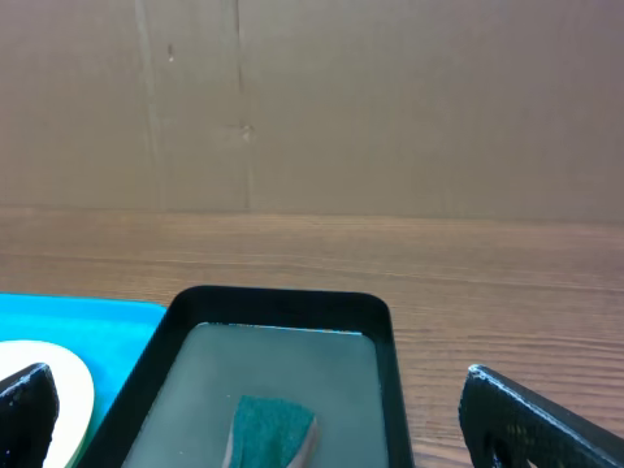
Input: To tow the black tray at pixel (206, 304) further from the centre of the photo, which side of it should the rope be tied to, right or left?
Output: Left
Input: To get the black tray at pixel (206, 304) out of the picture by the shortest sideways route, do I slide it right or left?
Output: Left
